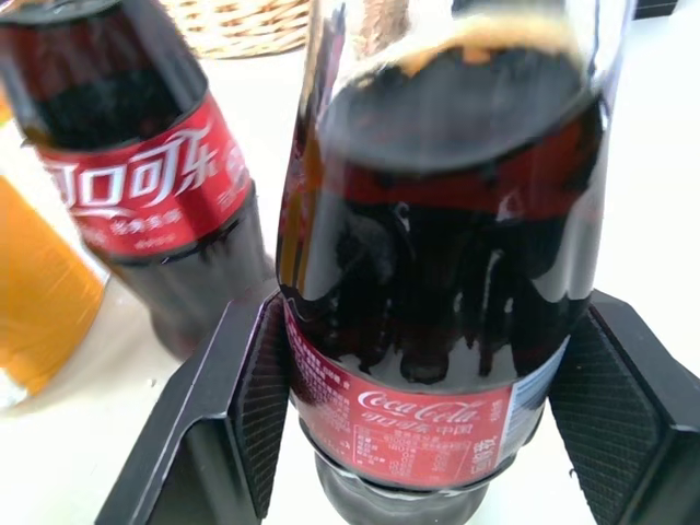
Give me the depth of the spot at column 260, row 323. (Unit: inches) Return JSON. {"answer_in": 2.8}
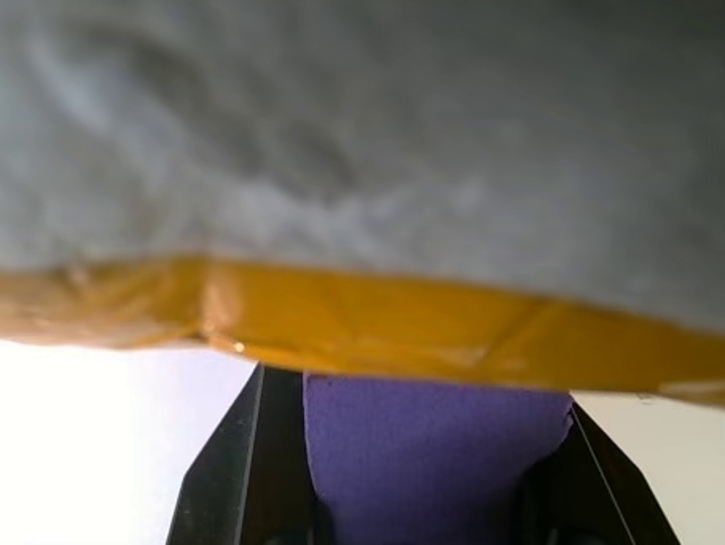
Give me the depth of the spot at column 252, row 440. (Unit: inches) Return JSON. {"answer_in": 2.5}
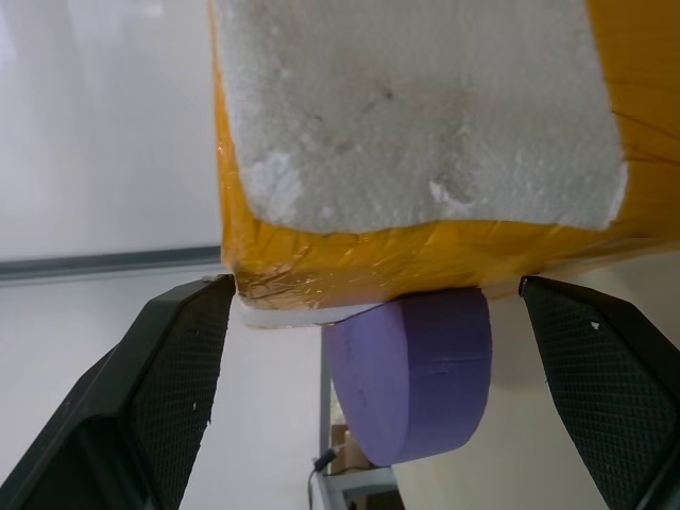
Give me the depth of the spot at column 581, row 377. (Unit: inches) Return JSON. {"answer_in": 3.0}
